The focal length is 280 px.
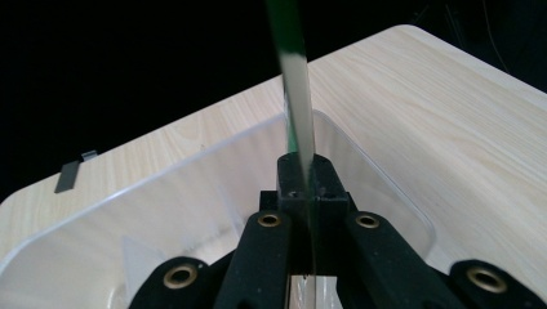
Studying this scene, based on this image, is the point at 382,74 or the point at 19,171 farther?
the point at 19,171

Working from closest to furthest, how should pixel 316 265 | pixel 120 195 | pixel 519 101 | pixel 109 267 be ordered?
pixel 316 265 < pixel 120 195 < pixel 109 267 < pixel 519 101

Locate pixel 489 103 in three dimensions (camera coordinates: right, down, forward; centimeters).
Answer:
(23.1, -5.4, 29.7)

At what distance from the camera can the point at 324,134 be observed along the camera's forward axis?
0.214 m

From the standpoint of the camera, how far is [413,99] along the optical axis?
1.051ft

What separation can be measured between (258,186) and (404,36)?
0.318 m

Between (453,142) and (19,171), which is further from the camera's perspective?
(19,171)

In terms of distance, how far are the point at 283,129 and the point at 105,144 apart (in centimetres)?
67.8

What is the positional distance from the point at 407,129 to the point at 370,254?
10.65 inches

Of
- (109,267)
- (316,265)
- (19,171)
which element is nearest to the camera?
(316,265)

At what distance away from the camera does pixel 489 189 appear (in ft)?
0.786

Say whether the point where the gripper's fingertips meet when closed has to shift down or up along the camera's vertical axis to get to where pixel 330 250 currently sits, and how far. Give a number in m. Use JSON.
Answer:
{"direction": "down", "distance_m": 0.020}

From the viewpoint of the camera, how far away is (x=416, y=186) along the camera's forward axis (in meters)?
0.254

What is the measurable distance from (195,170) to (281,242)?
0.155 meters

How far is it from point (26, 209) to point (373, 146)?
40.1 centimetres

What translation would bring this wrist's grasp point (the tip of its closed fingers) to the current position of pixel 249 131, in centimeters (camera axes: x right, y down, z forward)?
(-2.6, -2.3, 9.6)

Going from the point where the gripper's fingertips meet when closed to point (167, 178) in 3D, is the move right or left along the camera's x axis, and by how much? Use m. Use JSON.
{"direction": "left", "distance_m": 0.084}

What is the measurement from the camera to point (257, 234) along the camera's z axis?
0.065m

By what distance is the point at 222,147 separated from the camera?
0.670ft

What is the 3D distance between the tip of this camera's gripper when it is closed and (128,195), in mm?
138

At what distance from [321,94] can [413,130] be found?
0.117 metres

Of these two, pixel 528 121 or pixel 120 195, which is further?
pixel 528 121

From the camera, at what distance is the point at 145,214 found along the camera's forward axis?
8.27 inches

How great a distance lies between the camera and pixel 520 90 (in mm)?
300

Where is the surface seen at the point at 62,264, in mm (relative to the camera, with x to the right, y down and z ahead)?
(-150, 79, 198)

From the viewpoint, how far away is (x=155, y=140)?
0.358 metres

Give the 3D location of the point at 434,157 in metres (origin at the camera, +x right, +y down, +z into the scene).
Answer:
(0.155, 0.003, 0.269)
